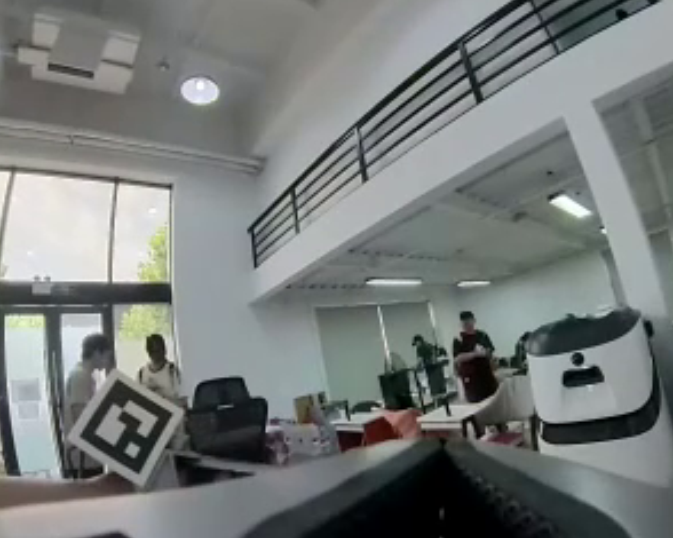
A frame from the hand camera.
Question: Pixel (x=305, y=317) closer than pixel (x=381, y=424)?
Answer: no

Question: How much extra depth does pixel (x=188, y=278) have over pixel (x=431, y=232)?
Answer: about 1.13 metres

Question: Is pixel (x=543, y=307) located more distant from the camera compared to pixel (x=589, y=378)?
Answer: yes

Question: Could you work out the distance between pixel (x=188, y=278) and pixel (x=305, y=317)?
Answer: about 1.94 metres

Question: Please tell me the depth of pixel (x=358, y=250) as seen from the camera.
Answer: about 4.62 metres

